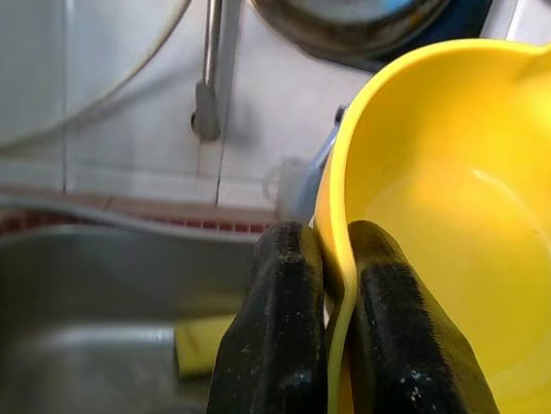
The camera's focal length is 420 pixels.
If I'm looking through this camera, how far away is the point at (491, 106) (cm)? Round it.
13

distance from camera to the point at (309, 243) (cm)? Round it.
8

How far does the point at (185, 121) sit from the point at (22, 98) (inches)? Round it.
7

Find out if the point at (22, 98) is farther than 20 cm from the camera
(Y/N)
Y

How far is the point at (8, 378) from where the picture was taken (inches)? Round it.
17

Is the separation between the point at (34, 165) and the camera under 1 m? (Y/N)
Y

